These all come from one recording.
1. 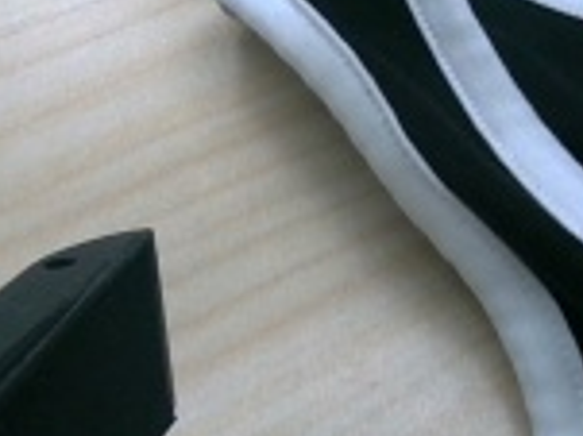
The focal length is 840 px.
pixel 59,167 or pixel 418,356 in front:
pixel 418,356
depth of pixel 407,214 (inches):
5.6
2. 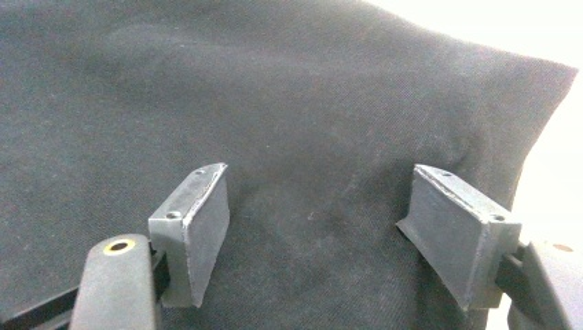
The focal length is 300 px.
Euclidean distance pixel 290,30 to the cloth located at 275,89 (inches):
1.9
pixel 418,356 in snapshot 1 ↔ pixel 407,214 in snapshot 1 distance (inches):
1.0
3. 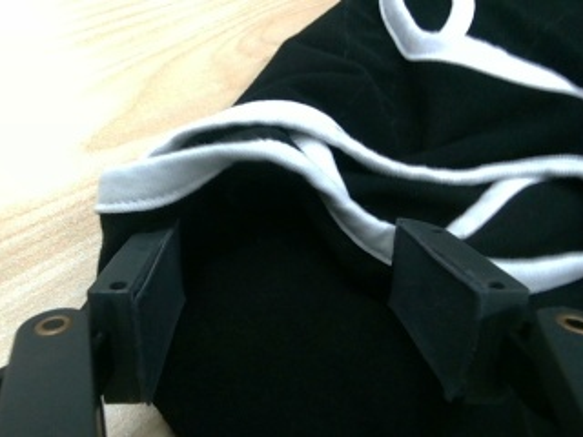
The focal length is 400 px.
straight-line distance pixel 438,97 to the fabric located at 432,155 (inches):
1.6
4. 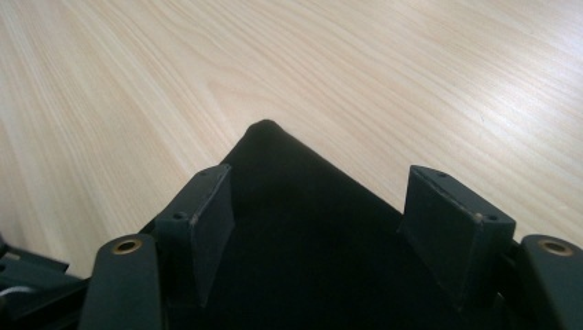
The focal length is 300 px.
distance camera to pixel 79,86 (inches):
9.2
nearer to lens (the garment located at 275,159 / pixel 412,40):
garment located at 275,159
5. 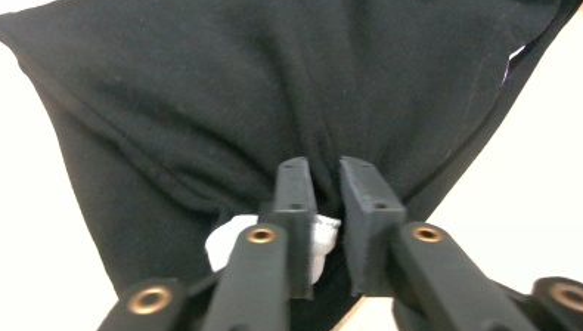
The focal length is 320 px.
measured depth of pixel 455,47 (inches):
7.7
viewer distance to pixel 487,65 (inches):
7.5
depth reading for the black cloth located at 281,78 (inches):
6.9
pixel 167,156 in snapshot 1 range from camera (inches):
6.6
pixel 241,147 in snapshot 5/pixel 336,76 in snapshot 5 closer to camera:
pixel 241,147 in snapshot 5
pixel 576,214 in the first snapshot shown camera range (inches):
5.4
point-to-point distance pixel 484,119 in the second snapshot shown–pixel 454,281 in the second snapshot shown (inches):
3.5
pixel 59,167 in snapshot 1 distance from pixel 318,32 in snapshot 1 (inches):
2.3
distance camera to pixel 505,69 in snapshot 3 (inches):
7.4
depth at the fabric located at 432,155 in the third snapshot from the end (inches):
5.8
